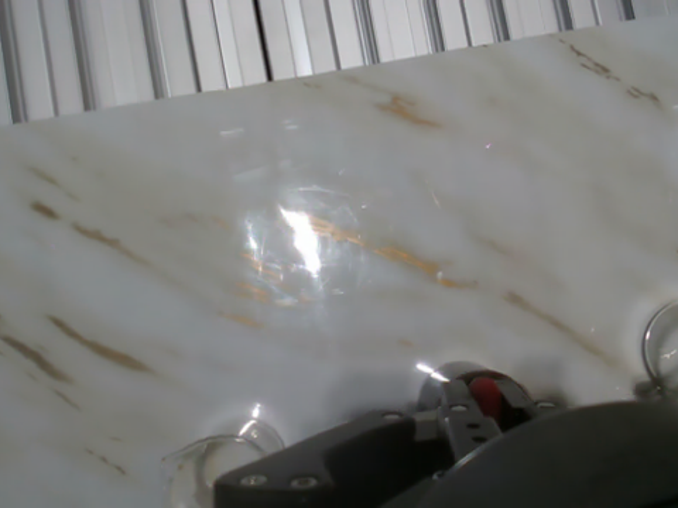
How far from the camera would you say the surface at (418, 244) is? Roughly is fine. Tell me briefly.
Estimated at 41 centimeters.
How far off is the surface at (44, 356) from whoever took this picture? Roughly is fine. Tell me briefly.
40 centimeters or so.
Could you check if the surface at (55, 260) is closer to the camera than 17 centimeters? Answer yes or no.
no
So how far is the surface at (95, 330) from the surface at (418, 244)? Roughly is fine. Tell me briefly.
21 centimeters or so.
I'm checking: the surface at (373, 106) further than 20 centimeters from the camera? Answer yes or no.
yes
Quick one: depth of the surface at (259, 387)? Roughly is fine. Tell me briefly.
Depth: 40 centimeters.
